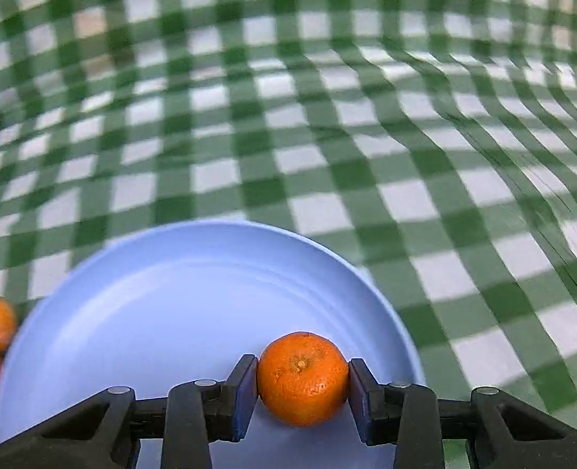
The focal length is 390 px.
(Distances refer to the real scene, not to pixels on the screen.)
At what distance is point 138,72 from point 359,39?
0.252m

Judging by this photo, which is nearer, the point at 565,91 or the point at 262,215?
the point at 262,215

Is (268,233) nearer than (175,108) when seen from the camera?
Yes

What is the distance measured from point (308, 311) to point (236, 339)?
1.49 inches

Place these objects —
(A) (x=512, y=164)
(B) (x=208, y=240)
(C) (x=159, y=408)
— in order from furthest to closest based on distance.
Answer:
(A) (x=512, y=164) > (B) (x=208, y=240) > (C) (x=159, y=408)

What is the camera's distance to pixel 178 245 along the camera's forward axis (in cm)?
20.9

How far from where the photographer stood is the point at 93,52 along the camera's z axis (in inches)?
14.44

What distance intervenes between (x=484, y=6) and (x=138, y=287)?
19.49 inches

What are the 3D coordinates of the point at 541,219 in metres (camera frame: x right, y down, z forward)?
(0.176, -0.015, 0.236)

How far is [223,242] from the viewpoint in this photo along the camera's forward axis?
21.0cm

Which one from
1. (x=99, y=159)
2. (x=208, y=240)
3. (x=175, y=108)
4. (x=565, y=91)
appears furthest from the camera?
(x=565, y=91)

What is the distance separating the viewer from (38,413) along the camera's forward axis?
0.480 feet

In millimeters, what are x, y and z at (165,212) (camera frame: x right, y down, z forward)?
(-81, -15, 253)

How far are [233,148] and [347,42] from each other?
0.229m

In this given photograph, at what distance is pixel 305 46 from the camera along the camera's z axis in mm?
413

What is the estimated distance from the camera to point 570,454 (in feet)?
0.163

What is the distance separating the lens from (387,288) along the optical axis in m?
0.208

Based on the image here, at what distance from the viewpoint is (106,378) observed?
16.9cm

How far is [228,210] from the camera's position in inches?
9.87

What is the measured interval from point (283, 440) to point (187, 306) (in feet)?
0.299

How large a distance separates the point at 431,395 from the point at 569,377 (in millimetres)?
142

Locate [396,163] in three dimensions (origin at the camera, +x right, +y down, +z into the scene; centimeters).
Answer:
(7.6, -5.2, 27.2)
